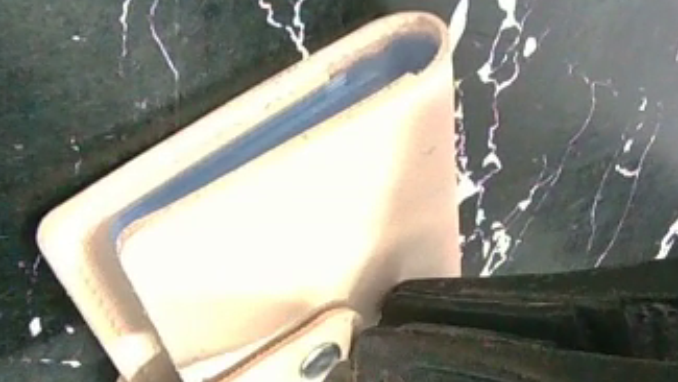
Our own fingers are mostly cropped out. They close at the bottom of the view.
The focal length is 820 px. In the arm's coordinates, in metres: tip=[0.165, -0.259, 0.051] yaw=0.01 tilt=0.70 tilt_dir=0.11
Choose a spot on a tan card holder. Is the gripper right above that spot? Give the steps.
Tan card holder: pixel (228, 259)
Going straight down, the gripper lands at: (301, 315)
Gap right in the image ≈ -0.013 m
Gap up in the image ≈ 0.022 m
Image right, in the arm's axes = (cos(yaw), sin(yaw)) = (cos(0.01), sin(0.01)) = (1.000, 0.010)
Image up, in the arm's axes = (-sin(yaw), cos(yaw)) = (-0.010, 1.000)
Move = gap right × image right + gap up × image up = -0.013 × (1.000, 0.010) + 0.022 × (-0.010, 1.000) = (-0.013, 0.022) m
New position = tip + move = (0.165, -0.259) + (-0.013, 0.022) = (0.152, -0.237) m
Distance to move = √((-0.013)² + 0.022²) = 0.026 m
Lined up (within 0.02 m)? 0.026 ≥ 0.02, so no
